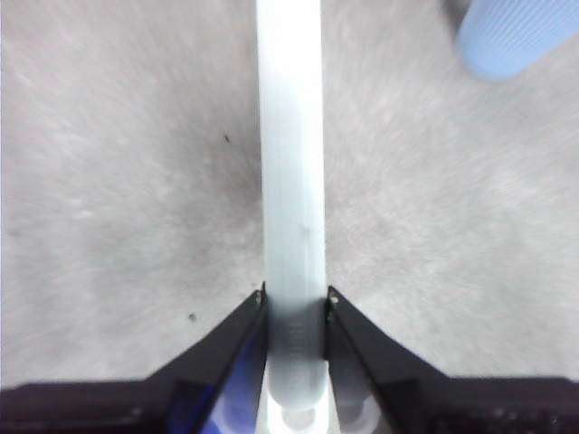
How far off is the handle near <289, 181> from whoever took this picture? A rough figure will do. around 4 in
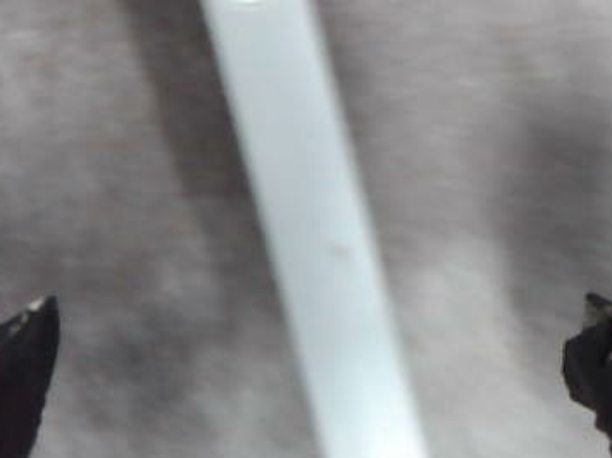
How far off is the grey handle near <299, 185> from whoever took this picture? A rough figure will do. around 6 in
